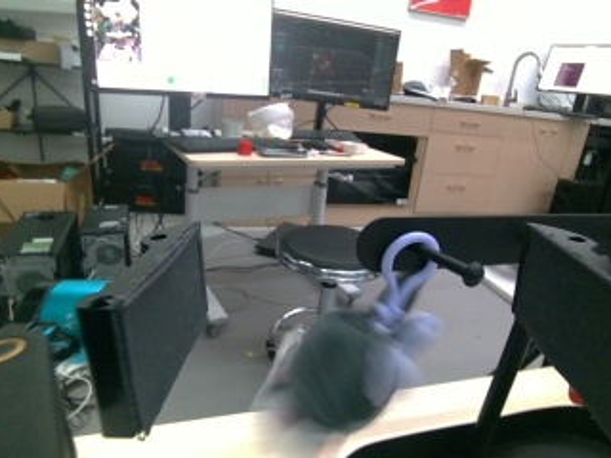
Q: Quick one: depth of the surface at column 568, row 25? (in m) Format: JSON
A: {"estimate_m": 3.14}
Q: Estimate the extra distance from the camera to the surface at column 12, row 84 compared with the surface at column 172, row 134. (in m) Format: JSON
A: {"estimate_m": 1.07}
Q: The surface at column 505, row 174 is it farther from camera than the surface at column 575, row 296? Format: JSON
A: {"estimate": true}
